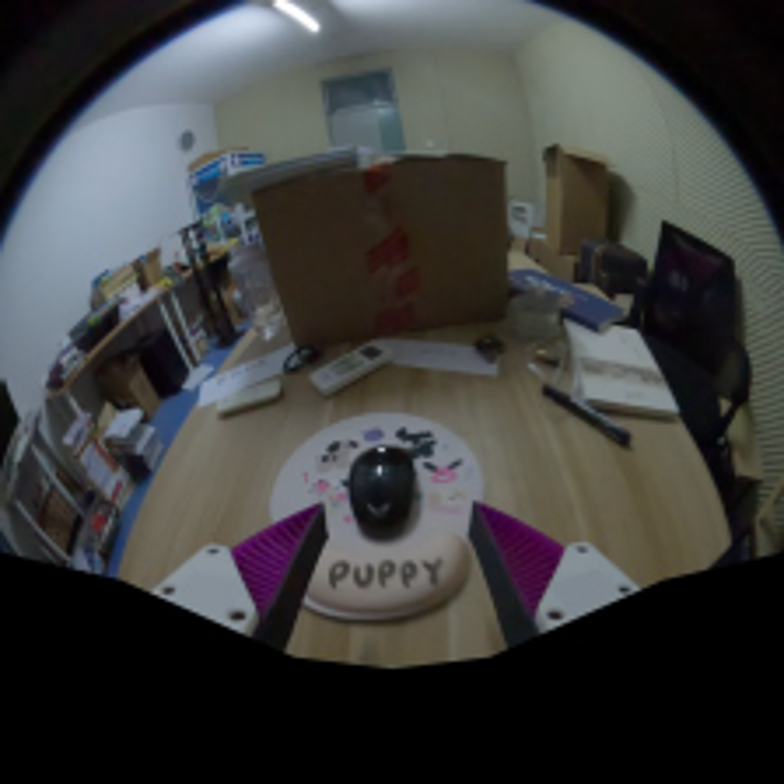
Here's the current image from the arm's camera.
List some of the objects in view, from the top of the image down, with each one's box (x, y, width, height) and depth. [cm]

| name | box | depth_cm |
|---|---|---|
| cardboard box | [542, 144, 67, 112] | 132.4 |
| cardboard box | [252, 154, 256, 192] | 45.2 |
| cardboard box | [528, 238, 50, 46] | 200.2 |
| clear plastic bottle | [228, 242, 56, 98] | 53.8 |
| cardboard box | [133, 248, 31, 42] | 171.3 |
| blue book | [508, 270, 118, 62] | 50.9 |
| white notebook | [564, 318, 115, 98] | 37.8 |
| white paper sheet | [374, 340, 123, 38] | 51.4 |
| white remote control | [308, 343, 84, 53] | 48.4 |
| white paper sheet | [200, 346, 94, 60] | 53.4 |
| white remote control | [217, 378, 63, 38] | 46.0 |
| black marker pen | [542, 385, 88, 63] | 35.5 |
| round mouse pad | [270, 413, 213, 140] | 31.5 |
| black computer mouse | [346, 444, 70, 95] | 27.0 |

